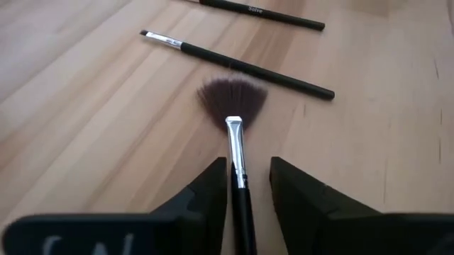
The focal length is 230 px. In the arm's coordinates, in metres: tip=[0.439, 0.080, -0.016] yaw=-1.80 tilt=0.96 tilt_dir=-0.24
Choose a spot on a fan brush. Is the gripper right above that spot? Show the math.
Fan brush: at (234, 123)
Going straight down, the gripper lands at: (250, 169)
Offset right in the image: about -0.008 m
Offset up in the image: about 0.015 m
Image right, in the arm's axes = (cos(yaw), sin(yaw)) = (cos(-1.80), sin(-1.80)) = (-0.227, -0.974)
Image up, in the arm's axes = (-sin(yaw), cos(yaw)) = (0.974, -0.227)
Move = offset right * image right + offset up * image up = -0.008 * (-0.227, -0.974) + 0.015 * (0.974, -0.227) = (0.016, 0.004) m
Target = tip + move = (0.439, 0.080) + (0.016, 0.004) = (0.455, 0.084) m
Distance to move = sqrt(0.016^2 + 0.004^2) = 0.016 m
Lined up (within 0.02 m)? 0.016 < 0.02, so yes
